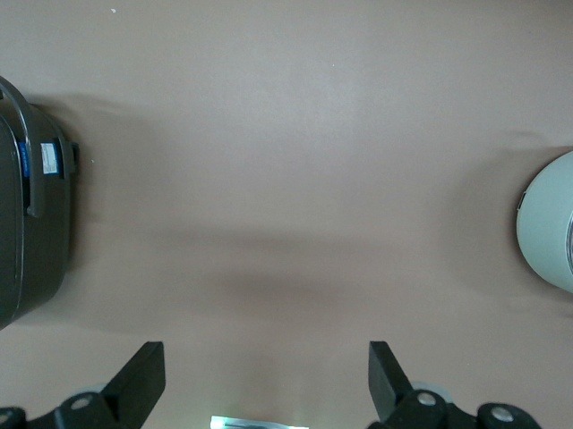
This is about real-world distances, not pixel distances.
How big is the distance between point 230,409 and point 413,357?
1.209 feet

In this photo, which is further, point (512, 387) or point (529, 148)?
point (512, 387)

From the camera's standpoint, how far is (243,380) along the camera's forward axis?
666 mm

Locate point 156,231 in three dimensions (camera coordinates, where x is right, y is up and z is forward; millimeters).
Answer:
(-237, -23, 618)

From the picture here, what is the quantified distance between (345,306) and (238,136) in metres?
0.357

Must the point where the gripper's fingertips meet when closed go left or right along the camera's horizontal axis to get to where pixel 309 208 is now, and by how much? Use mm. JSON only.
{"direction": "right", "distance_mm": 45}

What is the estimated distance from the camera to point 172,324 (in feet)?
2.128

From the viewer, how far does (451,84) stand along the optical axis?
22.22 inches

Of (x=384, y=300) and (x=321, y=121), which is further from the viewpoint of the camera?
(x=384, y=300)

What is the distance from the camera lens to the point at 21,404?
2.246 ft

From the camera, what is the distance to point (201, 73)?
56.9cm

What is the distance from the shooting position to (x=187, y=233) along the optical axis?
61.7cm

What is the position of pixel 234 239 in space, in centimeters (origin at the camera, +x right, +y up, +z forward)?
(-9.8, -3.8, 61.7)

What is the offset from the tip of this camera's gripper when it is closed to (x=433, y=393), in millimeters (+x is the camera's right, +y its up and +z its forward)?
(55, 8, -59)

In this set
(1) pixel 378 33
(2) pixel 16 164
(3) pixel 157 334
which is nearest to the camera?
(2) pixel 16 164

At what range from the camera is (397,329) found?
25.26 inches

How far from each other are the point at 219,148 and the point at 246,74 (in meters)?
0.129

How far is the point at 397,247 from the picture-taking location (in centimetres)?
61.4

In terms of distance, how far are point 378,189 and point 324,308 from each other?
0.236m

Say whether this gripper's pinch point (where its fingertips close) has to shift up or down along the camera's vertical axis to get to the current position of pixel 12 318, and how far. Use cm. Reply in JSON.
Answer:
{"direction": "down", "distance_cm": 8.4}

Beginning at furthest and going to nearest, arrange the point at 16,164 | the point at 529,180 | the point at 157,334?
the point at 157,334 → the point at 529,180 → the point at 16,164

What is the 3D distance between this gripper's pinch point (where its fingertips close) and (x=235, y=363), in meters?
0.548

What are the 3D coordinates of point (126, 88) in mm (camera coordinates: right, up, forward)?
(-271, 218, 575)

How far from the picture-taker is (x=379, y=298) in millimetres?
631

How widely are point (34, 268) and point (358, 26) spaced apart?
2.045 feet

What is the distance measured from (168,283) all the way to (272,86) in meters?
0.395
